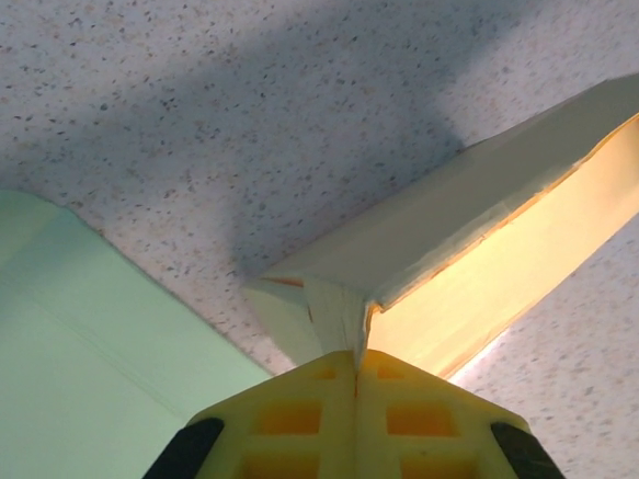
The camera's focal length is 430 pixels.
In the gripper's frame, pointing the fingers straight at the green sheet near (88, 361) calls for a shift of 12.3 centimetres left and 7.4 centimetres down.
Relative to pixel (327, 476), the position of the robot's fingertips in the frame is higher.
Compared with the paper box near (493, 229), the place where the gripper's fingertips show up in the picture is lower.
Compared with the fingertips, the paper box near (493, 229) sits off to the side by 2.9 centimetres right.
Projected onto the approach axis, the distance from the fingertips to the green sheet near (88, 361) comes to 7.3 centimetres.
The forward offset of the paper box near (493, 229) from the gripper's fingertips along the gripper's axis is 1.2 centimetres.
